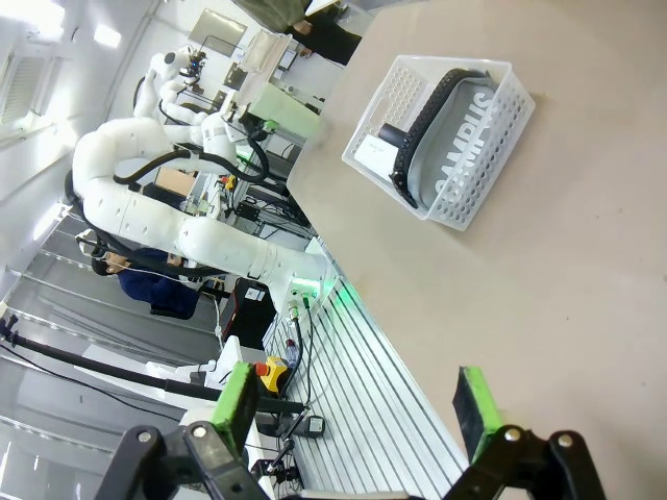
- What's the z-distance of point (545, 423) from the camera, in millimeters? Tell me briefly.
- The camera is separated from point (545, 423) by 289 mm.
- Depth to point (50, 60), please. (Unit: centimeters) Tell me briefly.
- Point (50, 60) lies at roughly 194.8 cm from the camera.
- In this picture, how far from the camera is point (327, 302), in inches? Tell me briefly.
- Looking through the camera, point (327, 302) is about 37.4 in away.
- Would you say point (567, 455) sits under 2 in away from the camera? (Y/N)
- N
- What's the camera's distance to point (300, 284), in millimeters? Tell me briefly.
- Relative to the camera, point (300, 284) sits at a depth of 960 mm.
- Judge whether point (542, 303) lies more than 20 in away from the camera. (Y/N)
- N
